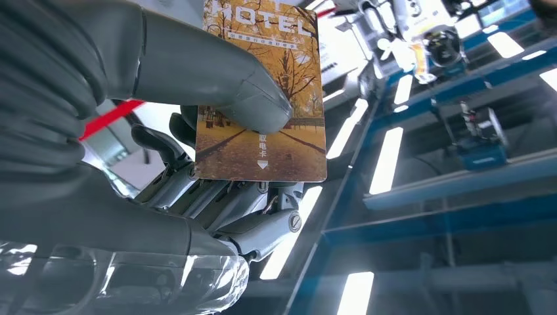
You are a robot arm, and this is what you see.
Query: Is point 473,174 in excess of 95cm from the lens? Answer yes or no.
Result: yes
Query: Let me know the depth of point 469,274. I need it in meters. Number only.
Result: 1.972
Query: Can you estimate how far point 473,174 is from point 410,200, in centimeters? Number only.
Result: 54.6
